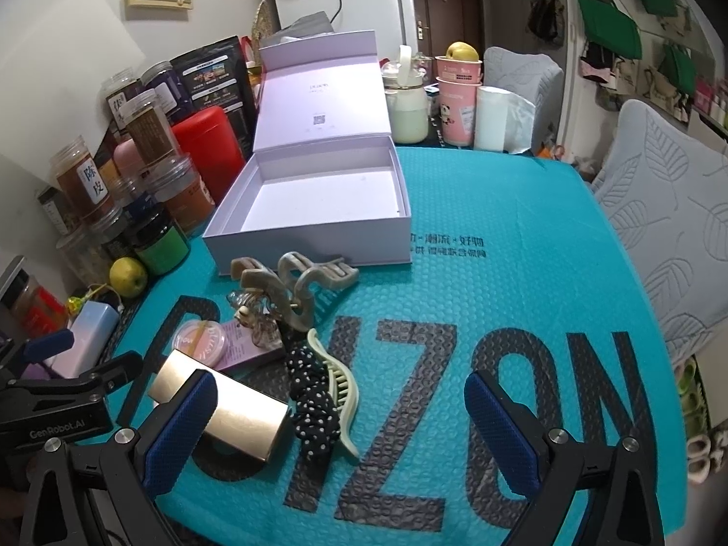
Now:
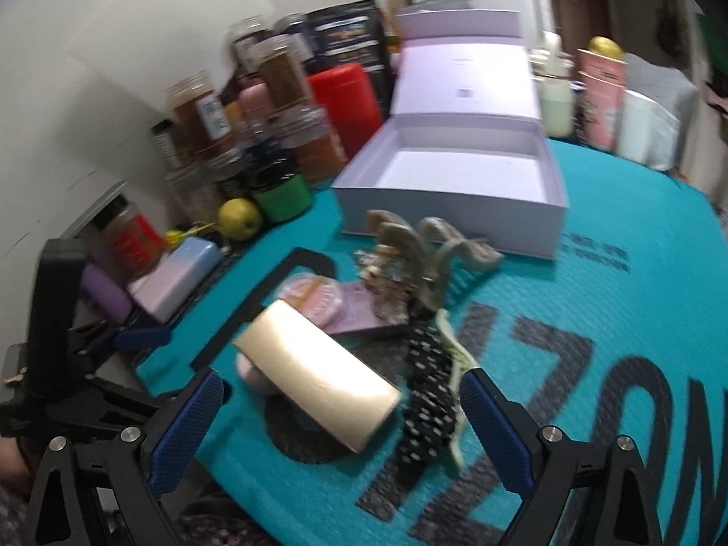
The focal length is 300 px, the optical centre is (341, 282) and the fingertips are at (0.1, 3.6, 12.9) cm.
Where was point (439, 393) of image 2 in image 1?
[317, 399]
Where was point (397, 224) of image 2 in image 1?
[255, 269]
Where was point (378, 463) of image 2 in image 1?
[290, 467]
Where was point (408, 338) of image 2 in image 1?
[287, 359]
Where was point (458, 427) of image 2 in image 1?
[343, 423]
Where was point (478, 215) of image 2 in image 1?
[332, 239]
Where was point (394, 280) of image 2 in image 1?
[263, 313]
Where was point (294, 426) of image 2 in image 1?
[215, 454]
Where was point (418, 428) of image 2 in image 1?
[306, 430]
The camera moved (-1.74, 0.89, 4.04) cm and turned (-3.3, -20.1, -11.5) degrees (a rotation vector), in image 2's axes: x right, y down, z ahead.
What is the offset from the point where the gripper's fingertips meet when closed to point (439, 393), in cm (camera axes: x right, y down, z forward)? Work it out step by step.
In image 1: (317, 399)
Lens distortion: too large to triangulate
Estimated depth ≈ 15.1 cm
Right of the camera ≈ 5.4 cm
Down from the camera ≈ 6.1 cm
From the fingertips = (right, down, depth) - fingertips = (5.4, 6.1, 15.1) - (0.1, 3.6, 12.9) = (5.3, 2.5, 2.2) cm
Between the fingers? no
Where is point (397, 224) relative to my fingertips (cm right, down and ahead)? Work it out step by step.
In image 1: (255, 269)
Lens distortion: too large to triangulate
Estimated depth ≈ 17.9 cm
Right of the camera ≈ 3.4 cm
Down from the camera ≈ -3.6 cm
From the fingertips = (right, down, depth) - fingertips = (3.4, -3.6, 17.9) - (0.1, 3.6, 12.9) = (3.3, -7.2, 5.0) cm
Between the fingers? no
